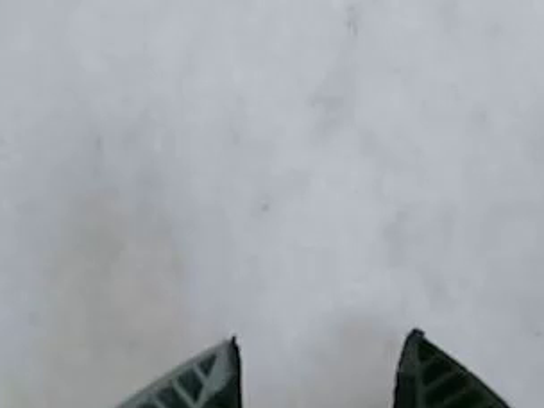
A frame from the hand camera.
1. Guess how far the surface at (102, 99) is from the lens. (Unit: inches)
7.0 in
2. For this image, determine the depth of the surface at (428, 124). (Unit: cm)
14.5 cm
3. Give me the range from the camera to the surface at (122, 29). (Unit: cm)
18.0 cm
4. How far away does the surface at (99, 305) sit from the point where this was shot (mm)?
164 mm
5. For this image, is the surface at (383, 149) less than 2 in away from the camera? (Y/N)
N
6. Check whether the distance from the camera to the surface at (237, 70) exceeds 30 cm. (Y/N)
N
